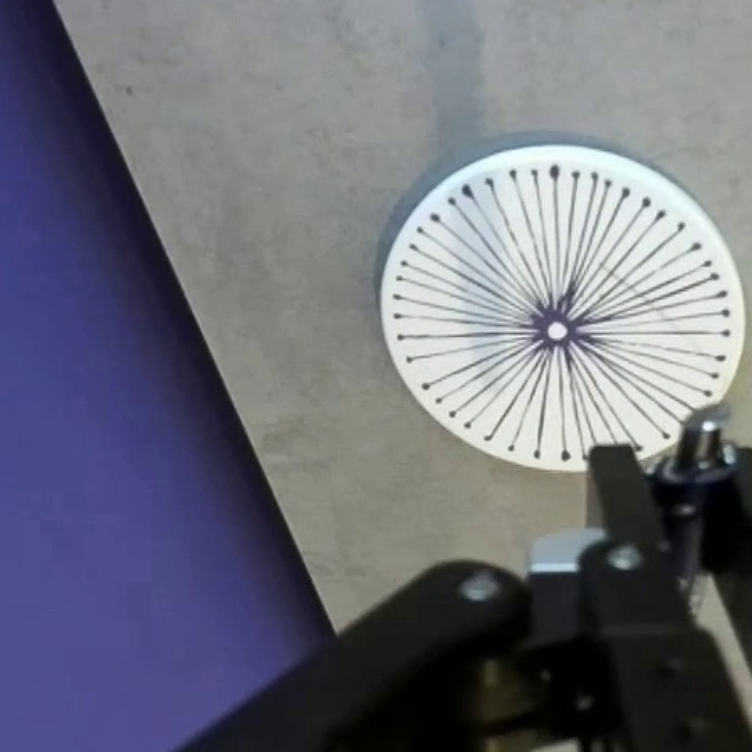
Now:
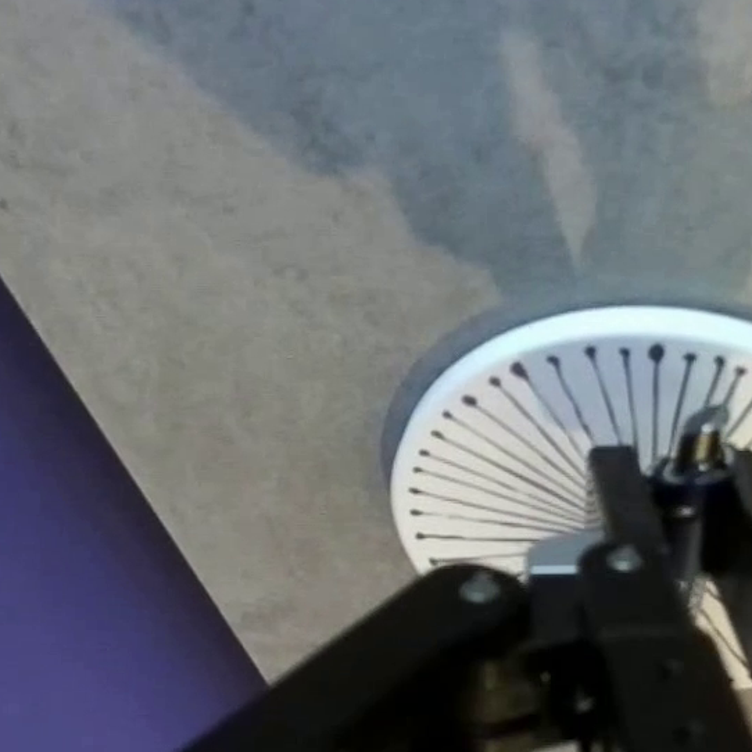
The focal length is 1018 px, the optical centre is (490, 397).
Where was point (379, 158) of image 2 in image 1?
[379, 47]
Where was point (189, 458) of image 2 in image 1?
[236, 292]
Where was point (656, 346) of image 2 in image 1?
[554, 166]
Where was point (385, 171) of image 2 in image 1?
[382, 56]
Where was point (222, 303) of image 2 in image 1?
[270, 159]
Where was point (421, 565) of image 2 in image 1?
[400, 366]
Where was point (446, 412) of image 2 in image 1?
[418, 229]
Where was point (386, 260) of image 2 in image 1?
[381, 120]
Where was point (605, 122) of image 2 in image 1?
[517, 17]
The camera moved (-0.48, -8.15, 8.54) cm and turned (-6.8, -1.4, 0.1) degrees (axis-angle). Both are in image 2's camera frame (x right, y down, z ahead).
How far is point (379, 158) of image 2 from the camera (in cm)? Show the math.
In image 1: (379, 47)
Lens distortion: small
With the camera's turn undone = (379, 47) rotated by (6.8, 1.4, -0.1) degrees = (398, -93)
Parallax in y = -93 − 158 = -251 px
Pixels from centre = -93 − 397 = -490 px
Depth = (focal length × move down − pixels from centre × move ahead) ÷ parallax = (1018 × (-8.15) − (-490) × 8.54) ÷ (-251) = (-8296.7 − (-4184.6)) ÷ (-251) = -4112.1 ÷ (-251) = 16.4 cm
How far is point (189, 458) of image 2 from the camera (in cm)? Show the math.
In image 1: (236, 292)
Lens distortion: small
With the camera's turn undone = (236, 292) rotated by (6.8, 1.4, -0.1) degrees = (257, 169)
Parallax in y = 169 − 458 = -289 px
Pixels from centre = 169 − 397 = -228 px
Depth = (focal length × move down − pixels from centre × move ahead) ÷ parallax = (1018 × (-8.15) − (-228) × 8.54) ÷ (-289) = (-8296.7 − (-1947.12)) ÷ (-289) = -6349.58 ÷ (-289) = 22.0 cm
